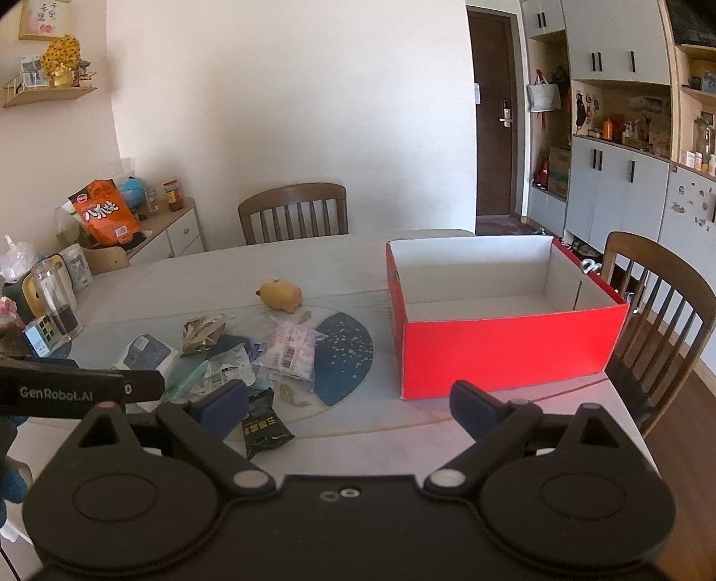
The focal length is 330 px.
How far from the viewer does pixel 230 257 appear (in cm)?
77.4

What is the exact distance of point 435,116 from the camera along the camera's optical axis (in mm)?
1206

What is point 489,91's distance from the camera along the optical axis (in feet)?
7.855

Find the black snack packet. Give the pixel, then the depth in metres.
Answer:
[264, 429], 0.311 metres

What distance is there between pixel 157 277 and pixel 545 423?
85.6 cm

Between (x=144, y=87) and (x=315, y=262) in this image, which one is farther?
(x=144, y=87)

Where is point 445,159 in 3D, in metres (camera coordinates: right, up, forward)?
(0.413, 0.633, 1.309)

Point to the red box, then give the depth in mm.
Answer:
[505,343], 311 mm

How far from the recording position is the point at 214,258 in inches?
30.90

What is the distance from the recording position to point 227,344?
18.84 inches

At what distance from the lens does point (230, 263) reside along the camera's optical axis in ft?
2.447

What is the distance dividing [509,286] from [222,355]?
1.498 ft

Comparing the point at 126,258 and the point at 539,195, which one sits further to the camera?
the point at 539,195

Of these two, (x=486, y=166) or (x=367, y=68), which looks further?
(x=486, y=166)

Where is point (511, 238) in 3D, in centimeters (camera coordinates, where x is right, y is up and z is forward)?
(24.7, 10.3, 46.3)

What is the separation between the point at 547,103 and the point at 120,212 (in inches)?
124.30

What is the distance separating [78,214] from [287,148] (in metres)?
0.860

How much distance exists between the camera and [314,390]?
388 millimetres

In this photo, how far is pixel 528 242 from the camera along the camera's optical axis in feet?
1.522
